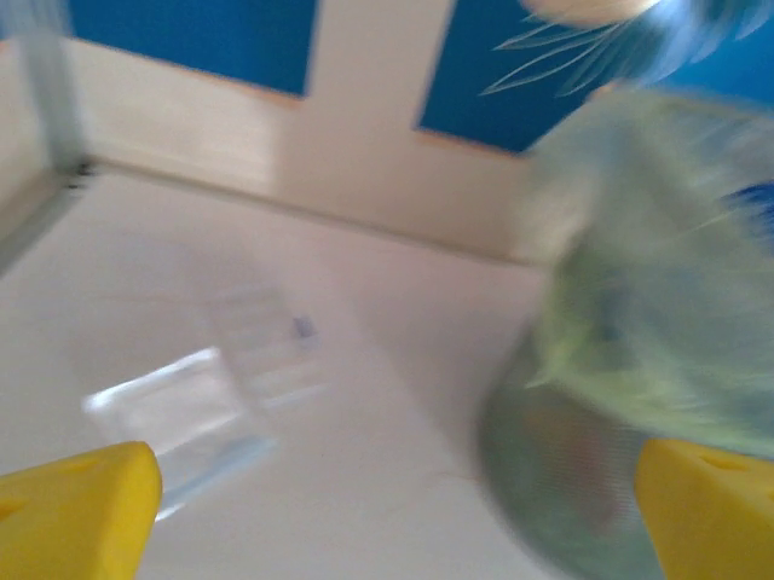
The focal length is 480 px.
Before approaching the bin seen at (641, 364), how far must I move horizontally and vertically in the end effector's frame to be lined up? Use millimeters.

Right: 111 mm / down: 49 mm.

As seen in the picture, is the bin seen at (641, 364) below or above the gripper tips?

Above.

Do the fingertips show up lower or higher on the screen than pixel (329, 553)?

Higher.

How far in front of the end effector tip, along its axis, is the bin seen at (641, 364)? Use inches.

4.2 in.

